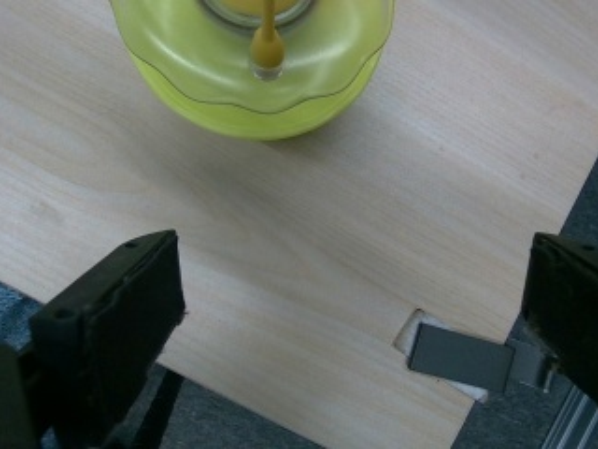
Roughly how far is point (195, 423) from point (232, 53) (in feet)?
2.662

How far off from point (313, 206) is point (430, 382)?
9.1 centimetres

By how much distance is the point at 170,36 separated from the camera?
11.1 centimetres

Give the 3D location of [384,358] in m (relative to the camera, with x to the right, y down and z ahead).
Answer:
(0.036, 0.057, 0.171)

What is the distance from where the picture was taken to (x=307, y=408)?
0.170 metres

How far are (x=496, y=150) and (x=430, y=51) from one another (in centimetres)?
5.2

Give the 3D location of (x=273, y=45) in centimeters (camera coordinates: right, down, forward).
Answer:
(-0.6, -4.3, 9.9)

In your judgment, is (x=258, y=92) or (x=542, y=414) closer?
(x=258, y=92)

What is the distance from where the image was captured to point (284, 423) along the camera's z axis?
0.556ft

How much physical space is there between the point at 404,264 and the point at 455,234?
2.6 centimetres

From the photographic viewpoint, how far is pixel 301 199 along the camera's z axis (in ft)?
0.558

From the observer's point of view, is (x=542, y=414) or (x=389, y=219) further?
(x=542, y=414)

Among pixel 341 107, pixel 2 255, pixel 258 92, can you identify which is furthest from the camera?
pixel 2 255

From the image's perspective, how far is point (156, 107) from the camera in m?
0.167

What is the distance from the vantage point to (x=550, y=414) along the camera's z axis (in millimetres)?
888

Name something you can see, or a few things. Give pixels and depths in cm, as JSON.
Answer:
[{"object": "yellow toy", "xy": [253, 70], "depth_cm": 10.8}]

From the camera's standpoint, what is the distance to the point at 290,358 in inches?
6.67

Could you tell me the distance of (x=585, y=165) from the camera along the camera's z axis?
0.177m
